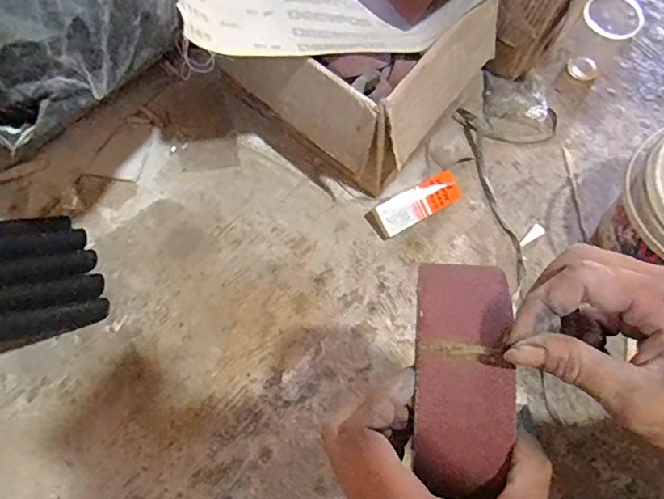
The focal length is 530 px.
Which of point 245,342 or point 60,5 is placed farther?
point 245,342

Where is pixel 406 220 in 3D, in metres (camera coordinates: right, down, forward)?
(0.089, -0.033, 0.619)

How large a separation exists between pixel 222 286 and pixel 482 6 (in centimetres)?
41.3

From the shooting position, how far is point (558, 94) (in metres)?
0.72

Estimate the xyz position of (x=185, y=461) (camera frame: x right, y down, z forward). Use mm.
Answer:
(-152, 222, 547)

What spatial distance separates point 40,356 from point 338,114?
0.42 meters

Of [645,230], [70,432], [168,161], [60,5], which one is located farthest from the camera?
[168,161]

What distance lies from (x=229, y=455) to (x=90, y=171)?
39.3cm

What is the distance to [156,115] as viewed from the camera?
0.72m

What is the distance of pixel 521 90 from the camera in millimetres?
724

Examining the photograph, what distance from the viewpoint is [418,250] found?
0.63 m

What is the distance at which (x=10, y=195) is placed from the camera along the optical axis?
674 millimetres

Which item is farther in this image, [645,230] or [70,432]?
[70,432]

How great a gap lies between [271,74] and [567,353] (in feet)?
1.50

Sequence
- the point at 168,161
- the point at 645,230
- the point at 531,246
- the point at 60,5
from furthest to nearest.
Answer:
the point at 168,161 → the point at 531,246 → the point at 645,230 → the point at 60,5

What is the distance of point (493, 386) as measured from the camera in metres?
0.24

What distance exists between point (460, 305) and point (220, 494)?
386mm

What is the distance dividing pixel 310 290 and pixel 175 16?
0.998 feet

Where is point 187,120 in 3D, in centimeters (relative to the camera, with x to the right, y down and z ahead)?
(-18.9, -16.9, 72.5)

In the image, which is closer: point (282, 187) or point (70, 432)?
point (70, 432)

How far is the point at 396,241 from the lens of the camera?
2.096 feet

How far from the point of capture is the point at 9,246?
564 millimetres

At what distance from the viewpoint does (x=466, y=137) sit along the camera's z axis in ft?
2.26
